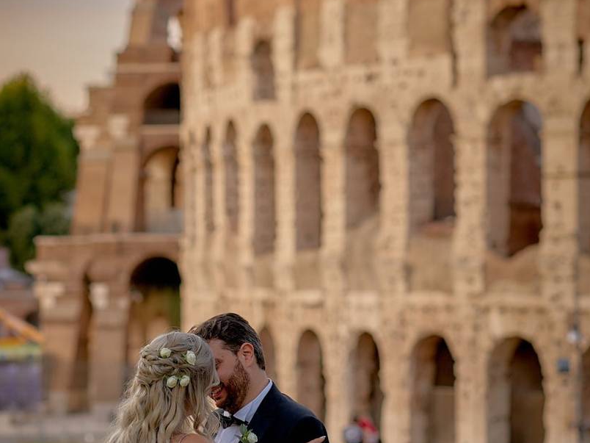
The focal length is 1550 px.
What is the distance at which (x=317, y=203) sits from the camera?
3523 centimetres

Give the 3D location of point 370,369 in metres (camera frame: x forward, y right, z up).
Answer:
(33.88, 1.66, -3.25)

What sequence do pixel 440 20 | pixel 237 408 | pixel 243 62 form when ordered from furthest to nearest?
pixel 243 62 → pixel 440 20 → pixel 237 408

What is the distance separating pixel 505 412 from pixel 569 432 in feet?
5.93

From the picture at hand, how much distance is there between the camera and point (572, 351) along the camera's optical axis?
94.1 feet

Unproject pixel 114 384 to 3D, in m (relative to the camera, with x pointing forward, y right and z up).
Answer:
(48.15, -5.62, -5.08)

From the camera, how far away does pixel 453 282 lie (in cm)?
3051

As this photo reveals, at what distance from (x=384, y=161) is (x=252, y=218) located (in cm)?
536

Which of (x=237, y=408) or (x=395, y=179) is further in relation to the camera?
(x=395, y=179)

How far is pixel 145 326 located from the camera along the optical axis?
50.4 meters

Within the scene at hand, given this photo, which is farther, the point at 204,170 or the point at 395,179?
the point at 204,170

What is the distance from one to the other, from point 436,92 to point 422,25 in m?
1.42

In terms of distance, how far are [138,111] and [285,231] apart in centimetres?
1697

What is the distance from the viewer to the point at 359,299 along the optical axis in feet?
107

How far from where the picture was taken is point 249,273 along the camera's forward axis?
36.0 m

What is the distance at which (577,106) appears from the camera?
2875 cm

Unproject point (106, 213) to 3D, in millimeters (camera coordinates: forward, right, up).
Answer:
(50070, -6124, 262)

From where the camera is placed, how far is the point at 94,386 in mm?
47894

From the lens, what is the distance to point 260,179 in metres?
36.5

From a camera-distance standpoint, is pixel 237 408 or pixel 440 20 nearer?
pixel 237 408

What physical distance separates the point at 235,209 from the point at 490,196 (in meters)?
9.72

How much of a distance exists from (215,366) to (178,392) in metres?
0.36

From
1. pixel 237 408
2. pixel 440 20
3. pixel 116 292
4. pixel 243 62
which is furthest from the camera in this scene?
pixel 116 292
